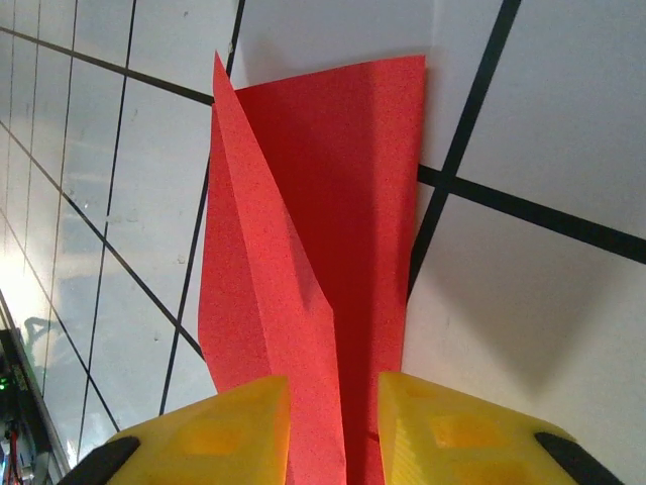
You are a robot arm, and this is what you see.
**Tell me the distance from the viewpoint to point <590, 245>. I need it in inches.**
2.9 in

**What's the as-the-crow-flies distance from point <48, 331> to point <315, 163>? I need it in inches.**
13.4 in

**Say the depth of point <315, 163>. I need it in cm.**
11.9 cm

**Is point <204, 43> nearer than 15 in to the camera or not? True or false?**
true

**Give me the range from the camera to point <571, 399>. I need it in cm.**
7.7 cm

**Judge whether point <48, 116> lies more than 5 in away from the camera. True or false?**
true

